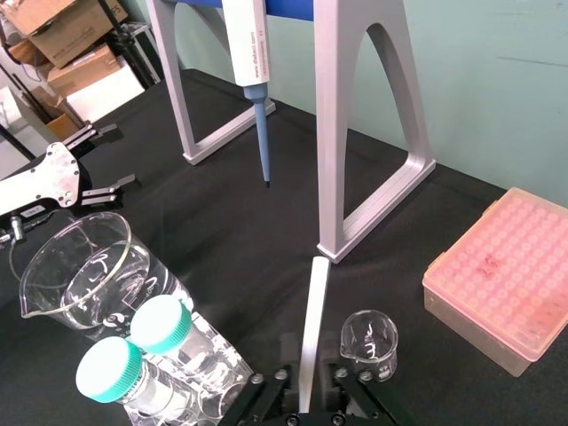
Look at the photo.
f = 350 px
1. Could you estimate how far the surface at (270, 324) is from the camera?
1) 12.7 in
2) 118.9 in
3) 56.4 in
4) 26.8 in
1
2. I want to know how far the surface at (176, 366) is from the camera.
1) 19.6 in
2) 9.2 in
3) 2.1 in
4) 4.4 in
2
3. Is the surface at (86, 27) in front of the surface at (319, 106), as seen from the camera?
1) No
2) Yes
1
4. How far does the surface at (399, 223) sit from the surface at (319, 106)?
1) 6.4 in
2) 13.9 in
1
